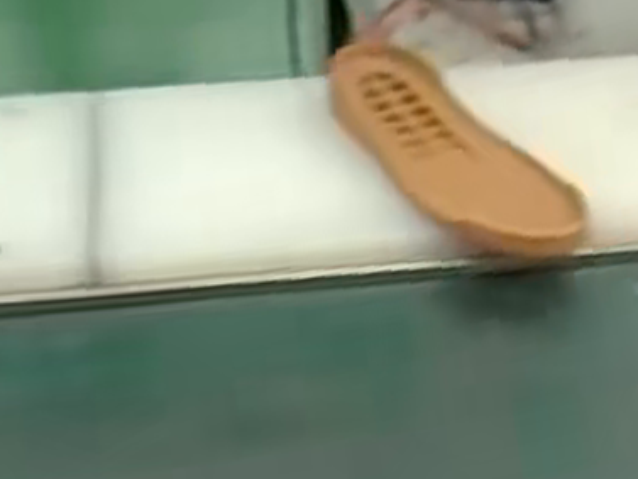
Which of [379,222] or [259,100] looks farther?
[259,100]

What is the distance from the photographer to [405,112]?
3.451 feet

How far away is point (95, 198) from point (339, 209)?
0.174 meters

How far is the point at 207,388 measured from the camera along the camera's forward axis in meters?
0.927

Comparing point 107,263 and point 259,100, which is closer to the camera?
point 107,263

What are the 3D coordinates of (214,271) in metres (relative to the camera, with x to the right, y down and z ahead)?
(-0.074, 0.023, 0.973)

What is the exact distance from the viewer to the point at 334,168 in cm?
100.7

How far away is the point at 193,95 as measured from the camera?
110.1 centimetres

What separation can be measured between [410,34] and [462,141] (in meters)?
0.282

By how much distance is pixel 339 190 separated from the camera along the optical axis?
99.2 cm

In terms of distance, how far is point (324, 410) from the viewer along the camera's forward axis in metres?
0.936

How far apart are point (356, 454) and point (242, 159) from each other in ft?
0.790

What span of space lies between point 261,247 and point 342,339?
0.089 metres

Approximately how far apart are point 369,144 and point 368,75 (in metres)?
0.082

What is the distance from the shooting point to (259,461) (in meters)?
0.917

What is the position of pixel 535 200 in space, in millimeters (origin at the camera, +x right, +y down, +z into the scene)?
(152, -27, 943)

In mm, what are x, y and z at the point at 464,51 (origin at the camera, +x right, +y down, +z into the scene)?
(137, -177, 1279)

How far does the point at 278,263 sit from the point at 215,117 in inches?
5.82

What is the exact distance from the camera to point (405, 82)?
3.529 feet

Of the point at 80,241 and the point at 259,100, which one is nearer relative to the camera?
the point at 80,241

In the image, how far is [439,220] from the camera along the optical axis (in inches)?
36.98
